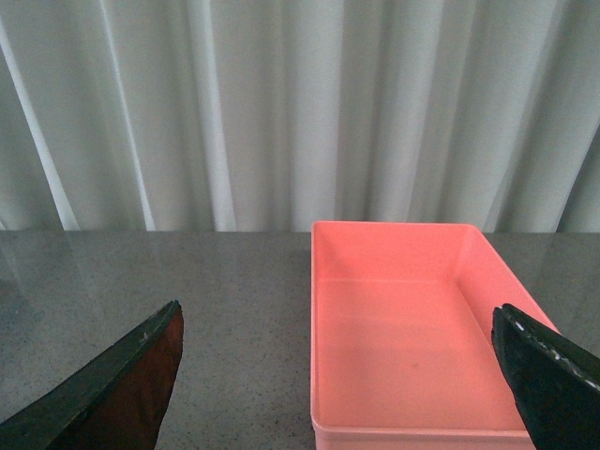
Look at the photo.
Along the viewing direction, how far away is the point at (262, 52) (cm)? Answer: 60.0cm.
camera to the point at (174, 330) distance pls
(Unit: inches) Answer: 3.7in.
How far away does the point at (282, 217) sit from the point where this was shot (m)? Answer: 0.769m.
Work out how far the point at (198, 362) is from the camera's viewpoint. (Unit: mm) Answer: 460mm.
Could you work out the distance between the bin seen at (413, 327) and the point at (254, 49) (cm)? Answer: 48.8cm.
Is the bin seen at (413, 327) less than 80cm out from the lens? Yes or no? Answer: Yes.
